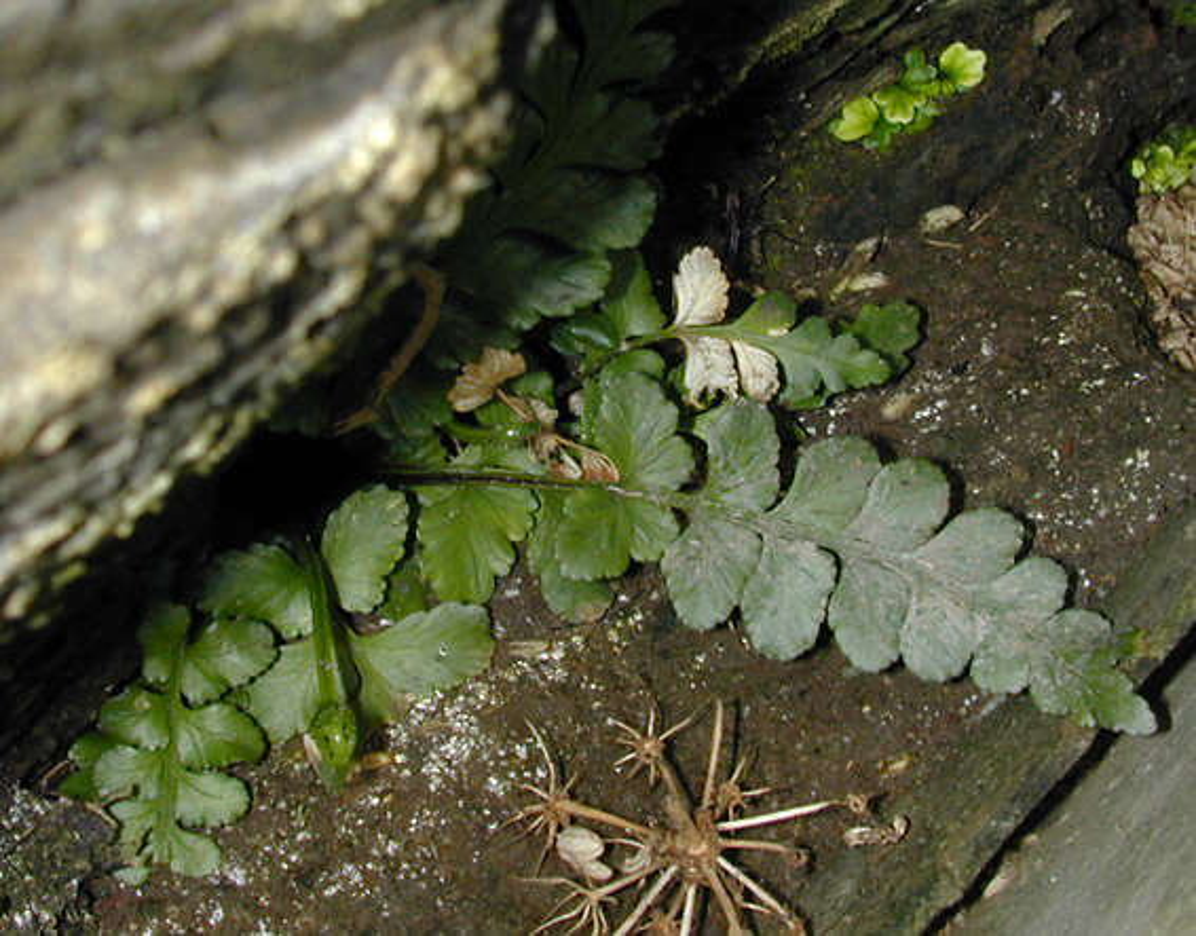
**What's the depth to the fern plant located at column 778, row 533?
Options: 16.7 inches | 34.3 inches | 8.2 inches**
8.2 inches

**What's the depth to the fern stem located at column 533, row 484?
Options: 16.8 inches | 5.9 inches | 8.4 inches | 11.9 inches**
8.4 inches

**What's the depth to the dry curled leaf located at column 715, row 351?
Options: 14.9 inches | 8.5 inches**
8.5 inches

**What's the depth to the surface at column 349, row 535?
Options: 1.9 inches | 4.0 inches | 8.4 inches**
8.4 inches

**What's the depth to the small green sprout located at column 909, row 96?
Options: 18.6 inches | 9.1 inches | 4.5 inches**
9.1 inches

